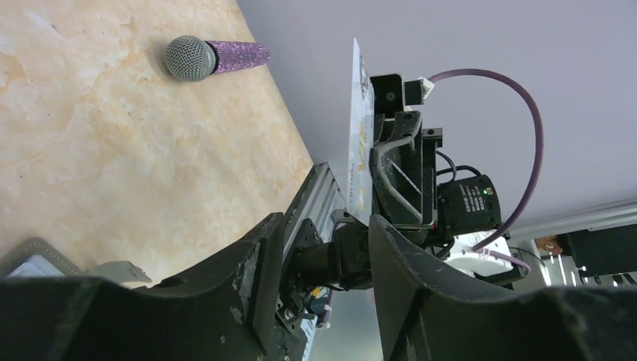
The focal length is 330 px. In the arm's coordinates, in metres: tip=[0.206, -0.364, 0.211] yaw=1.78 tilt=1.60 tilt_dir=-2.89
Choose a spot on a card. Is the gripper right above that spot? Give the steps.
Card: pixel (359, 135)
Where the gripper would land: (67, 304)
Offset right in the image ≈ -0.008 m, ignoring height (the point only appears right of the landing spot because of the viewpoint)
Offset up in the image ≈ 0.040 m
Image right, in the arm's axes = (cos(yaw), sin(yaw)) = (cos(1.78), sin(1.78)) = (-0.208, 0.978)
Image up, in the arm's axes = (-sin(yaw), cos(yaw)) = (-0.978, -0.208)
Move = offset right * image right + offset up * image up = -0.008 * (-0.208, 0.978) + 0.040 * (-0.978, -0.208) = (-0.037, -0.016) m
New position = tip + move = (0.206, -0.364) + (-0.037, -0.016) = (0.169, -0.380) m
Distance to move = sqrt((-0.037)^2 + (-0.016)^2) = 0.040 m
Lined up (within 0.02 m)? 0.040 >= 0.02, so no
